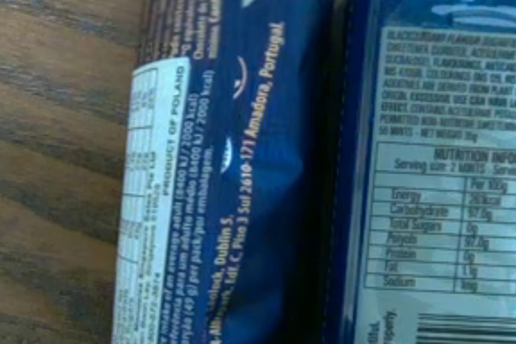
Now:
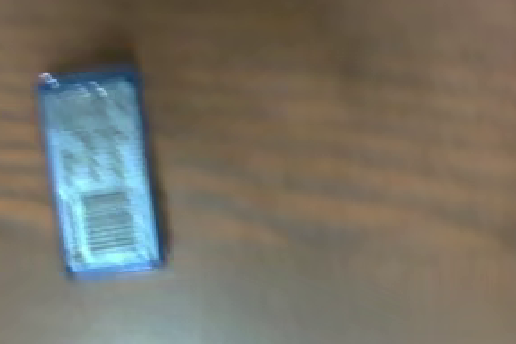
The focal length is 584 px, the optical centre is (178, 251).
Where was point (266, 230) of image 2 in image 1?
out of view
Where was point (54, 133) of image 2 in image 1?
[389, 140]
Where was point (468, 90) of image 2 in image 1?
out of view
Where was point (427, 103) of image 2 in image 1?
out of view
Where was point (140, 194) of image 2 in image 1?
out of view
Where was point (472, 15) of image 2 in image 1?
out of view
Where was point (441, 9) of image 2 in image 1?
out of view
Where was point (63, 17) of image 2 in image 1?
out of view
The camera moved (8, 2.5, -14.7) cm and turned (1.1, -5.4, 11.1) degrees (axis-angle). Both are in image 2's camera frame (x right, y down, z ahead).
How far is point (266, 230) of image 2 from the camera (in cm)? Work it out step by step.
In image 1: out of view, so can't triangulate
Estimated depth ≈ 24.5 cm
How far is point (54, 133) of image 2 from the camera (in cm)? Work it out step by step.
In image 1: (389, 140)
Lens distortion: small
With the camera's turn undone = (389, 140) rotated by (-1.1, 5.4, -11.1) degrees = (427, 102)
Shift in x = 427 − 54 = 373 px
Pixels from centre = 427 − 178 = 249 px
Depth = (focal length × move right − pixels from centre × move ahead) / shift = (584 × 8 − 249 × (-14.7)) / 373 = (4672 − (-3660.3)) / 373 = 8332.3 / 373 = 22.3 cm
